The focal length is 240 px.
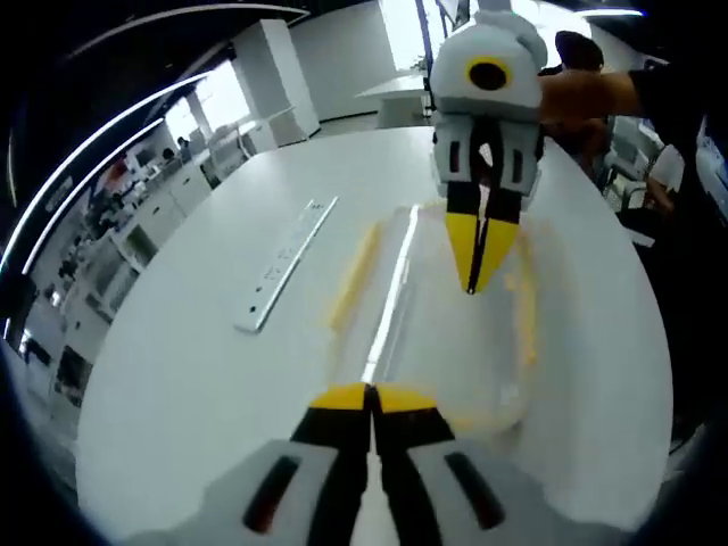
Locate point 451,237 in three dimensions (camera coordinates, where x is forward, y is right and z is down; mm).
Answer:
(142, 51, -22)

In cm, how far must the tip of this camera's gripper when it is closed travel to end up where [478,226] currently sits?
10.6

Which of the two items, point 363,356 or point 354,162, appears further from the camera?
point 354,162

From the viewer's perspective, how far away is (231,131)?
6.188 feet

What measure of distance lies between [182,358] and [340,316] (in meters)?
0.266

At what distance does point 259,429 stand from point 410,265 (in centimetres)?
26.0

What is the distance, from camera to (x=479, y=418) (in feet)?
0.539

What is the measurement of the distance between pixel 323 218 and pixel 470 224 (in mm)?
314

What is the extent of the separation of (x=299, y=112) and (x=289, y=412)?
4.578 meters

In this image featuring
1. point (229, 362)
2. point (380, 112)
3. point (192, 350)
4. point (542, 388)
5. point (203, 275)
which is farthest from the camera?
point (380, 112)

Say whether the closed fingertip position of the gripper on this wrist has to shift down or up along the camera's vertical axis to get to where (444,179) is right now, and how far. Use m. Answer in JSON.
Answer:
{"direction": "up", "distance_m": 0.113}

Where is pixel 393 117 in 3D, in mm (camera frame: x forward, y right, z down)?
(1993, 244, -1520)

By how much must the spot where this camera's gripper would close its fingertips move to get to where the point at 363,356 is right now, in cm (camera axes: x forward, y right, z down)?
(10.7, -0.2, 3.4)

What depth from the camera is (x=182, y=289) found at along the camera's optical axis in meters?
0.380

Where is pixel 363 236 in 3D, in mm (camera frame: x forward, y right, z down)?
(354, -7, -54)

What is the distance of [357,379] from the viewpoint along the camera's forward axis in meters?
0.216

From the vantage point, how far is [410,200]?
391 millimetres

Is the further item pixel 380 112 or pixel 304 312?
pixel 380 112

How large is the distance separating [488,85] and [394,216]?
0.894 ft

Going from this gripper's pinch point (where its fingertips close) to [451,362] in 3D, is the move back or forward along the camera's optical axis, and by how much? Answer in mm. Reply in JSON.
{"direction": "forward", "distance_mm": 83}

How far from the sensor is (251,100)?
3350 mm

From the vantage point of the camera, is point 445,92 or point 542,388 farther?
point 542,388

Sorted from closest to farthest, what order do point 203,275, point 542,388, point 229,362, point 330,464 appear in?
1. point 330,464
2. point 542,388
3. point 229,362
4. point 203,275

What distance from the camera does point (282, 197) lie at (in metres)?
0.512

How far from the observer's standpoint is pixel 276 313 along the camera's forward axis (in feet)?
0.954

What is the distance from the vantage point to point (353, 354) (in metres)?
0.235

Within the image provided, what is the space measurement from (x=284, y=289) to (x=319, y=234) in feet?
0.366
